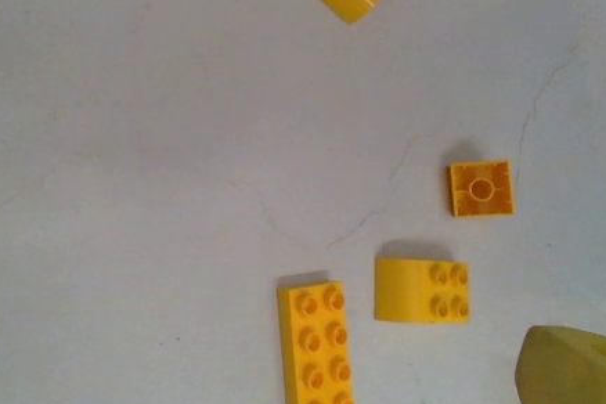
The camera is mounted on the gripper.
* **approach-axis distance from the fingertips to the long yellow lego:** 4.4 inches
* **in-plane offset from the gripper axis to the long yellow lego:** right: 1.3 inches, then down: 4.5 inches
